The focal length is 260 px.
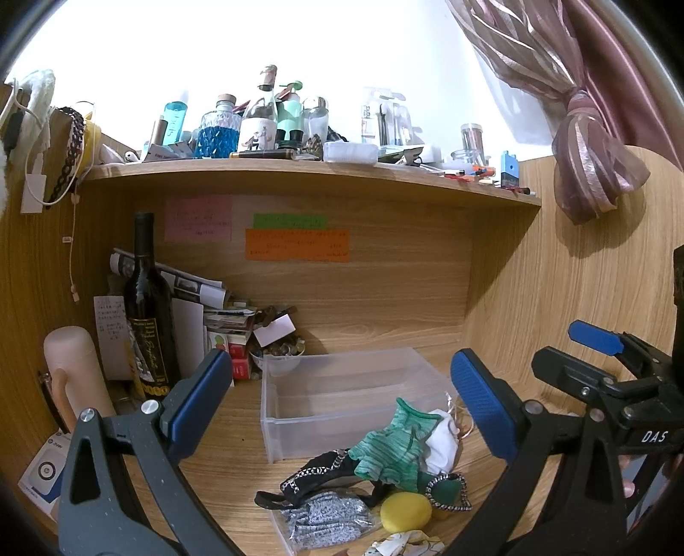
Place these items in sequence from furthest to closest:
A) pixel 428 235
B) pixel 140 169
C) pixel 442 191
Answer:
1. pixel 428 235
2. pixel 442 191
3. pixel 140 169

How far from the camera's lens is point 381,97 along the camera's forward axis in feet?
1.46

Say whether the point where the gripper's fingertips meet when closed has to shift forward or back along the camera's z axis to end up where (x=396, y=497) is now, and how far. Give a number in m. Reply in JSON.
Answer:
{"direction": "forward", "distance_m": 0.046}

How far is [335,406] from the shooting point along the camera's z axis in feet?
1.26

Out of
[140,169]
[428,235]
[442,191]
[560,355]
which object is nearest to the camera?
[560,355]

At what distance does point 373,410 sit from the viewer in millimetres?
271

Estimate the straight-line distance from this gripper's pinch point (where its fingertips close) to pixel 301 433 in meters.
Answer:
0.19

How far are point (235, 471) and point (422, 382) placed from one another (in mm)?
312

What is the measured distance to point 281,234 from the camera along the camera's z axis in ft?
1.64

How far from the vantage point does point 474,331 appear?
0.58 metres

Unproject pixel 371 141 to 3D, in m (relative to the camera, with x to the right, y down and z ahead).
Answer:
(0.059, -0.265, 0.467)

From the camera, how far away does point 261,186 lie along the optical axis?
385mm

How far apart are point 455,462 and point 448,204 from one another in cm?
48.7

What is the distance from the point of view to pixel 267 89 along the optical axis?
0.979 ft

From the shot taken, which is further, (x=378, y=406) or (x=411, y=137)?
(x=411, y=137)

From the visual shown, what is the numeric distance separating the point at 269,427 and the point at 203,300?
8.75 inches

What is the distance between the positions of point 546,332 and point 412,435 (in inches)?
13.51

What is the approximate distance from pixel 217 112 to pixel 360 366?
0.45 meters

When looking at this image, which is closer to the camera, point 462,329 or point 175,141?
point 175,141

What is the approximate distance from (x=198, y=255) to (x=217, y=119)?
11.01 inches

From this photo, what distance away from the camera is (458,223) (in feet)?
1.89

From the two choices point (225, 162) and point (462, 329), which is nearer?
point (225, 162)

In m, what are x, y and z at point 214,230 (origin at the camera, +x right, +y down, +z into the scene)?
(-0.248, -0.089, 0.467)

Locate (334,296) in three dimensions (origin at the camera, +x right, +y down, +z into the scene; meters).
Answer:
(-0.014, 0.042, 0.544)

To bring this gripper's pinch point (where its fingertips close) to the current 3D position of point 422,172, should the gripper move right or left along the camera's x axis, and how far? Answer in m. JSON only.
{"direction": "right", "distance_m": 0.107}

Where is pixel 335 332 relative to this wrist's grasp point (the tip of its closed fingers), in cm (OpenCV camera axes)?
(-1.3, 8.6, 42.6)

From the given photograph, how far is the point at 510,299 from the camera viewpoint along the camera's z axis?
46.8cm
